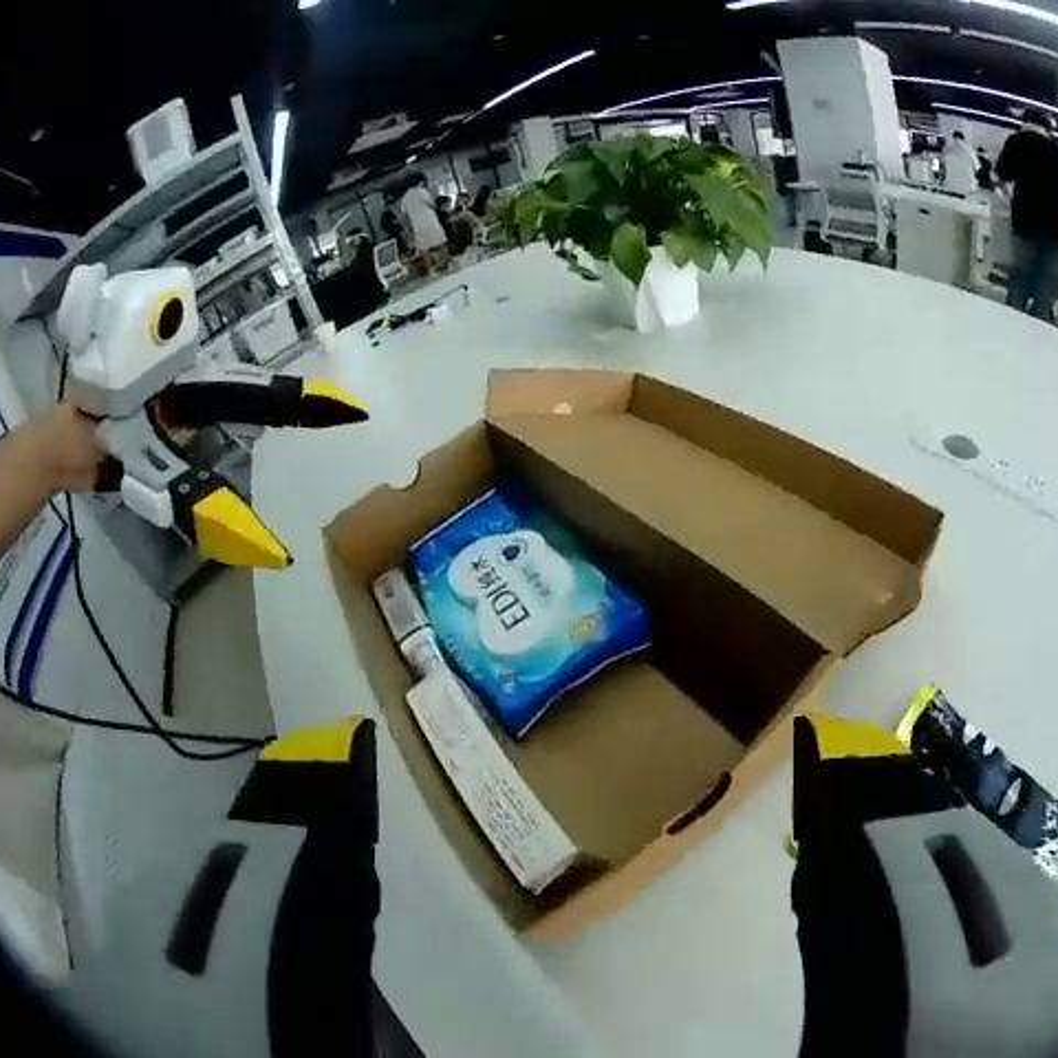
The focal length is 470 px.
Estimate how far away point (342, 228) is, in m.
4.622
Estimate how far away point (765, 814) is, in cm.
18.4
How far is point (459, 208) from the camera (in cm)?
490.3
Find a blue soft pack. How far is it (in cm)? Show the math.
Location: (527, 607)
Edge pixels: (446, 653), (581, 557)
Span in the image = √((581 - 446)² + (653 - 557)²) = 166 px
Real span ≈ 10.4 cm
Depth = focal length × real span / span in the image = 470 × 10.4 / 166 = 29.4 cm
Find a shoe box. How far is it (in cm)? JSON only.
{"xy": [638, 739], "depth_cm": 23.2}
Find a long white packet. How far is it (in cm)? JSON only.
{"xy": [472, 761], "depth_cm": 18.0}
